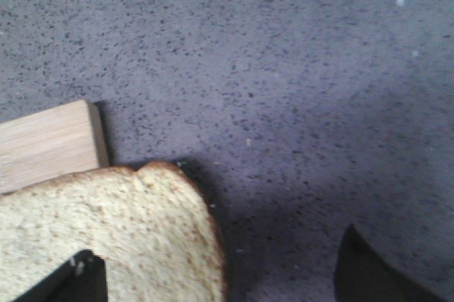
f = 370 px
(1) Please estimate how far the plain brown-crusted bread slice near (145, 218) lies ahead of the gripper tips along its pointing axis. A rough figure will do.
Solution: 0.07 meters
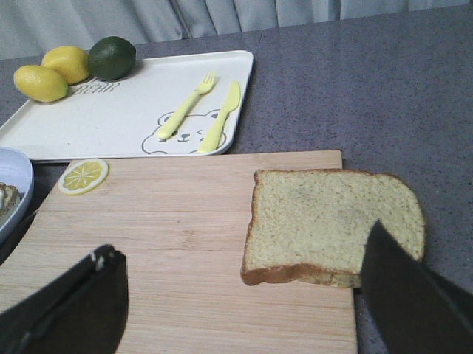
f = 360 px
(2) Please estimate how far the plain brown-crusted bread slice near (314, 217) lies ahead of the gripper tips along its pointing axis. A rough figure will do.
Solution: 0.18 meters
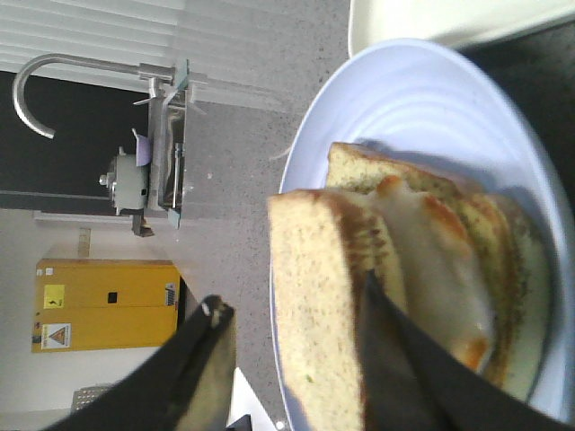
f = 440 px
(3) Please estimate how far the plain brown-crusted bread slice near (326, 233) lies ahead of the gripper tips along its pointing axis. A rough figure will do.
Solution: 0.04 meters
